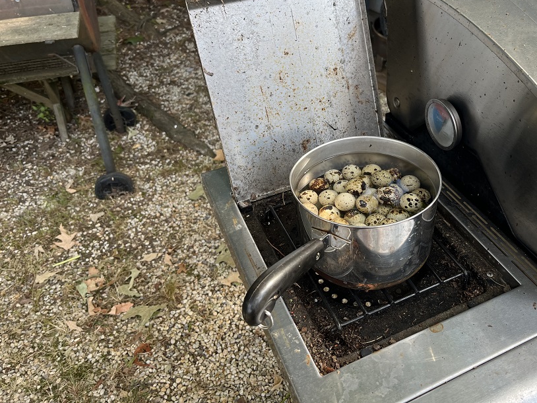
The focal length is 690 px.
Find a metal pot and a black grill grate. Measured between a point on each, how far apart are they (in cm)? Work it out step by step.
Metal pot: pixel (352, 241), depth ~ 93.6 cm
Black grill grate: pixel (373, 299), depth ~ 100.6 cm
Offset in the image plane ~ 9.9 cm
Depth offset = 100.6 - 93.6 = 7.0 cm
Straight-line distance = sqrt(offset in the image plane**2 + depth offset**2) = sqrt(9.9**2 + 7.0**2) = 12.1 cm
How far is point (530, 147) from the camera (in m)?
0.931
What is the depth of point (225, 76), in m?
1.081
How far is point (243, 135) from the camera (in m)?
1.109
